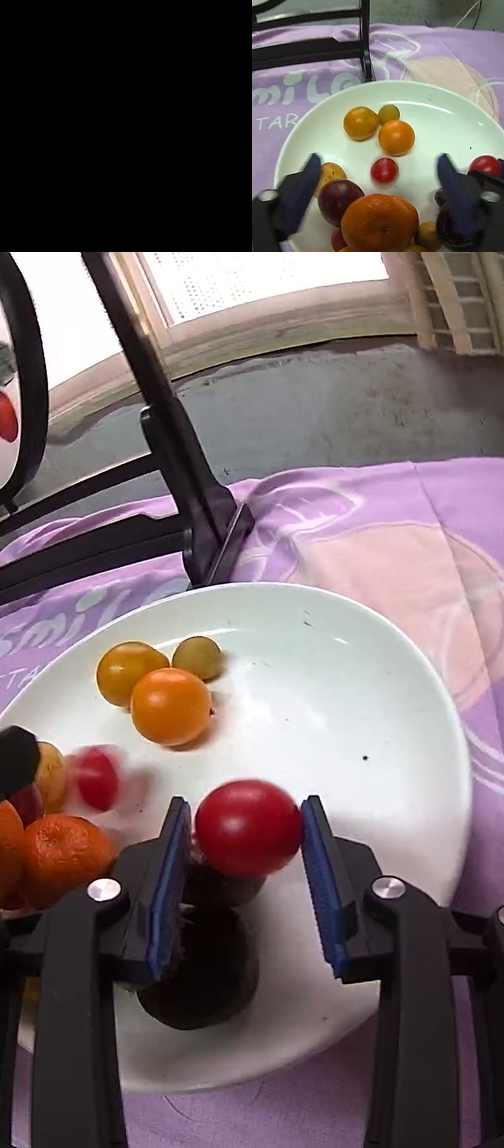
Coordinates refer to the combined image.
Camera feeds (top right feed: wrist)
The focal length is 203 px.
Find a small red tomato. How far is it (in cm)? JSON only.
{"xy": [385, 169], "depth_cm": 18.7}
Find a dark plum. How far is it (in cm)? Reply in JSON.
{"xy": [338, 198], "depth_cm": 13.0}
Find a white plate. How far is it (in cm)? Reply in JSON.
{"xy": [463, 121], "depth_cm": 24.2}
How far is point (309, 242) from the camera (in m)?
0.130
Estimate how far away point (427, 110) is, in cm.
25.7
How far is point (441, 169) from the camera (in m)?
0.103
